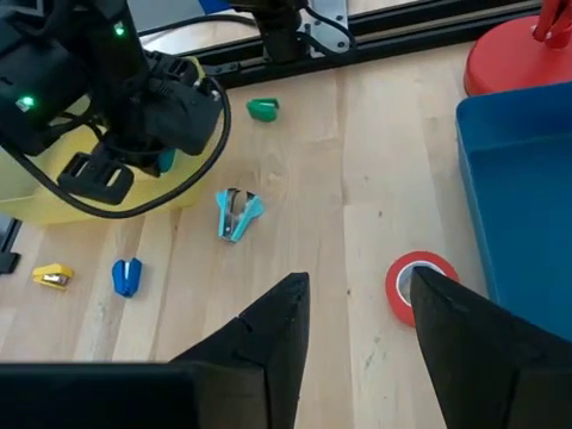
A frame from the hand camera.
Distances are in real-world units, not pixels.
[request] Give me the direct distance from the spot at pixel (548, 185) to the spot at pixel (36, 273).
[reply] 54.6 cm
[request] Give me the direct distance from the spot at pixel (564, 352) to the spot at pixel (412, 252).
[reply] 27.9 cm
[request] Give me the direct distance from the spot at pixel (67, 324) to the spot at pixel (151, 132).
[reply] 24.2 cm
[request] Depth to the spot at pixel (412, 252), please.
[reply] 32.7 cm
